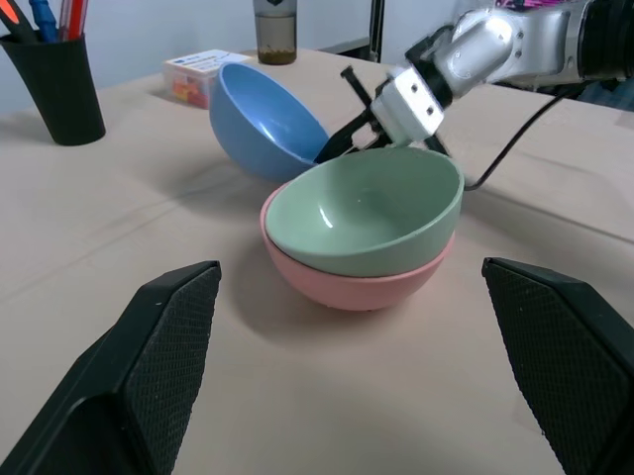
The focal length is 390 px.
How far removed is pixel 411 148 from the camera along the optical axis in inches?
11.89

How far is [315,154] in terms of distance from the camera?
0.392m

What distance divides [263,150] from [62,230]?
0.663 feet

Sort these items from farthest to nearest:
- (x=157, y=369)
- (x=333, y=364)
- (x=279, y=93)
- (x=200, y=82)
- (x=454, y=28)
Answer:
(x=200, y=82) → (x=279, y=93) → (x=454, y=28) → (x=333, y=364) → (x=157, y=369)

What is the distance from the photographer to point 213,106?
1.127ft

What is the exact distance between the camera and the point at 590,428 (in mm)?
63

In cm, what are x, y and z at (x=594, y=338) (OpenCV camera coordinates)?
(4.5, 1.6, 6.3)

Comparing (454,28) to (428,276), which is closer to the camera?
(428,276)

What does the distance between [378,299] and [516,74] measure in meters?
0.229

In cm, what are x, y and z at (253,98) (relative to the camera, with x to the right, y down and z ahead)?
(-6.6, -14.7, 40.5)

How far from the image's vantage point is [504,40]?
0.304 meters

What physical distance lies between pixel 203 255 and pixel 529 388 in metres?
0.282

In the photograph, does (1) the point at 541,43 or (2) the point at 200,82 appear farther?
(2) the point at 200,82

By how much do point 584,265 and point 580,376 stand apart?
0.305 metres

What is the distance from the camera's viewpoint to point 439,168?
0.282 m

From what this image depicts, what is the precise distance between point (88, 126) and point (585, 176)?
596 mm

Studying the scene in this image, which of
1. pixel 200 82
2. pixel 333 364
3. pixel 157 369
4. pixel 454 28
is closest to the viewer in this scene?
pixel 157 369

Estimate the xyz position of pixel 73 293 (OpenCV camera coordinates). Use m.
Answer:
(-0.184, 0.040, 0.294)

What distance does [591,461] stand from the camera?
0.204 feet

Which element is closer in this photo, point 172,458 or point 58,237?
point 172,458

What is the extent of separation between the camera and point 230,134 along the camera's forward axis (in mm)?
335

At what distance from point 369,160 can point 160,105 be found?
43.3 centimetres

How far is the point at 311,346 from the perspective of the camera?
251 mm
